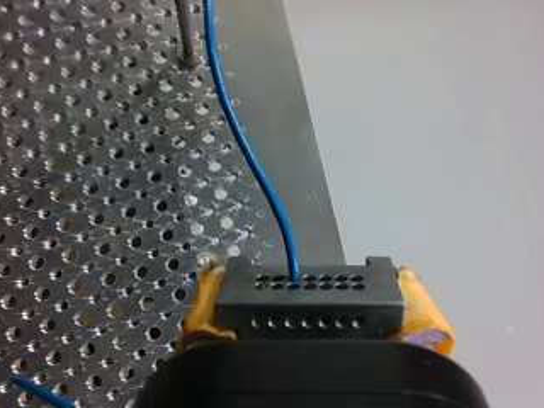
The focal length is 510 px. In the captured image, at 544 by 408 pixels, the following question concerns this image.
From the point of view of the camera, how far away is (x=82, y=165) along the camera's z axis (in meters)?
0.34

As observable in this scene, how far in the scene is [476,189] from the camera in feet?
1.21

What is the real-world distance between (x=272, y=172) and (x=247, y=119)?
0.04 metres

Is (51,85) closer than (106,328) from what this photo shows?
No

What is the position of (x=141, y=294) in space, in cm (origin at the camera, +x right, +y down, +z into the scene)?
(-8.2, 5.8, 32.9)

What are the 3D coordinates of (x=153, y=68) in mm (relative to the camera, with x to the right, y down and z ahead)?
(-79, -91, 354)

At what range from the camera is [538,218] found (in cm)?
37.1

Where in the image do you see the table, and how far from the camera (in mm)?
[65,170], 339 mm

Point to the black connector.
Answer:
(306, 286)

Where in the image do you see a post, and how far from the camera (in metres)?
[186,33], 0.326 metres

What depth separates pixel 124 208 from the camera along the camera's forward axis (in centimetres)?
33.9

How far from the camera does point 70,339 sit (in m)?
0.33

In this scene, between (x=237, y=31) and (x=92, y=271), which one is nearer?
(x=92, y=271)

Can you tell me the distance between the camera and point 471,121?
0.38 meters

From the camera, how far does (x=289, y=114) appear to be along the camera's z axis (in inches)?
14.08

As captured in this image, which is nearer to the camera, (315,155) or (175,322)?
(175,322)

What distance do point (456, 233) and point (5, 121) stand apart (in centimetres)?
31.3

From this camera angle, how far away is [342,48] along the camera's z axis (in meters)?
0.38

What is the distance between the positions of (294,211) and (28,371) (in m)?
0.19

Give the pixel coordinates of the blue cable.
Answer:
[255,167]

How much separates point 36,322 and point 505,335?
31.3 cm
